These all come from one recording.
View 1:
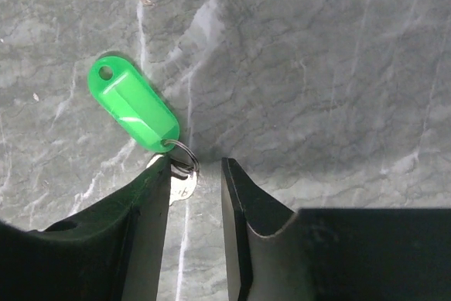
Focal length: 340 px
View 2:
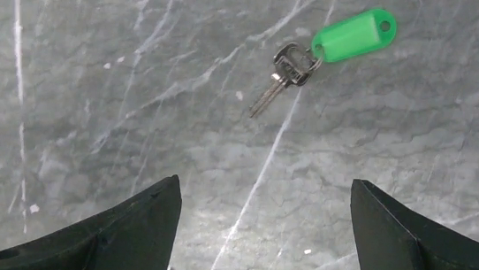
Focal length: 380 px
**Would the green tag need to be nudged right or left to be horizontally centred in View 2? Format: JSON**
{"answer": "left"}

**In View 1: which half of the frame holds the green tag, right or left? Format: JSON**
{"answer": "left"}

